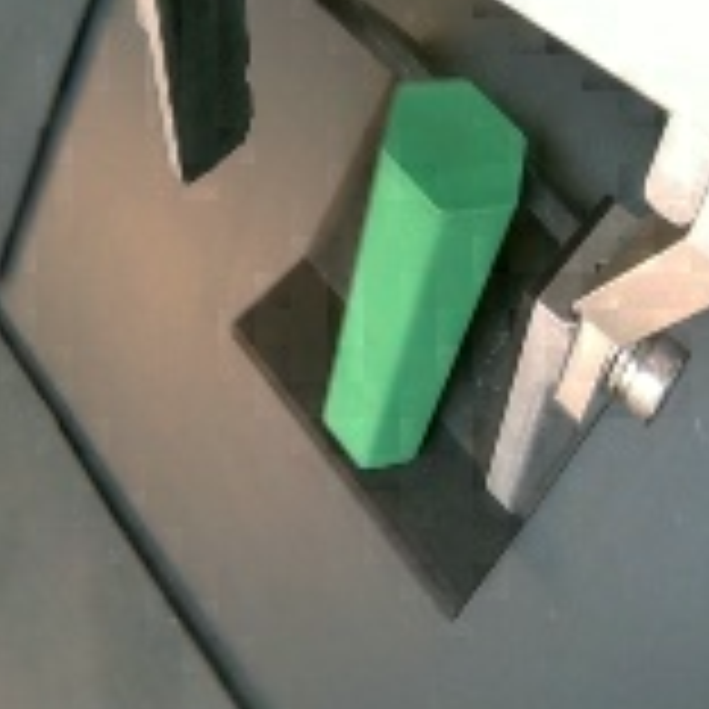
the surface at [406, 447] camera range:
0.26 m.
Euclidean distance the surface at [288, 279] to the surface at [406, 447]:
0.08 m.
the surface at [161, 484] distance from lens:
0.35 m.
nearer the camera, the surface at [706, 388] or the surface at [243, 638]:
The surface at [706, 388].
the surface at [661, 534] camera distance:
0.25 m.
estimated depth of the surface at [479, 561]:
0.25 m.
the surface at [288, 279] depth from viewpoint:
0.29 m.
